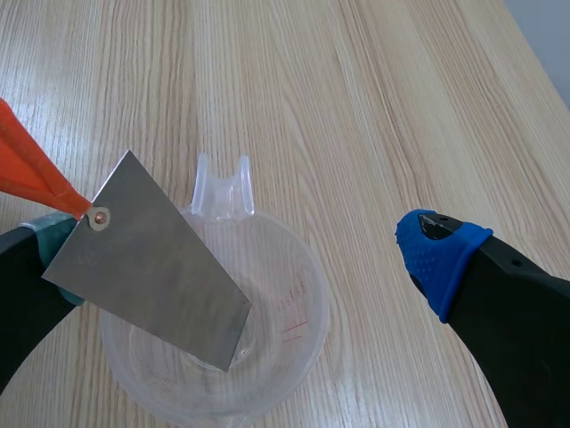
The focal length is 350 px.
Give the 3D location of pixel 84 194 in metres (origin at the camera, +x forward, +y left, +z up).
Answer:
(0.251, 0.150, 0.013)

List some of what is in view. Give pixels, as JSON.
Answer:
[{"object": "orange ribbon", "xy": [27, 164]}, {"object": "flat grey metal plate", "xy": [156, 285]}]

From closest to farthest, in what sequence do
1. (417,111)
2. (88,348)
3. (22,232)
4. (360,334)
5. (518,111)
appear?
(22,232) → (88,348) → (360,334) → (417,111) → (518,111)

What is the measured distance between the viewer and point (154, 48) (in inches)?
12.56

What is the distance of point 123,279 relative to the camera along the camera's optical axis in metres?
0.10

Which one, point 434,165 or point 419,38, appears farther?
point 419,38

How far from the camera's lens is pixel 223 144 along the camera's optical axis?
0.29 metres

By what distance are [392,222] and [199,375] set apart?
18.5 cm

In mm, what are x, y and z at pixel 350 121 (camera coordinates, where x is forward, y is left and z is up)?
(326, -56, 85)

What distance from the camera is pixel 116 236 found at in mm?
95

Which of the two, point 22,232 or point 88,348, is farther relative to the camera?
point 88,348

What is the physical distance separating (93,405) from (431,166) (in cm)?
31.5

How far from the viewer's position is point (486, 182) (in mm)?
326

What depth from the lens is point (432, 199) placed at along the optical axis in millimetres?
307

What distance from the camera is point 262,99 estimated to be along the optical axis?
0.32 m

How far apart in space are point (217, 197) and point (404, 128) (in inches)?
7.54

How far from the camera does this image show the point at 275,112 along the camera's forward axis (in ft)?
1.03

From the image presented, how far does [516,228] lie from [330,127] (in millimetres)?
190
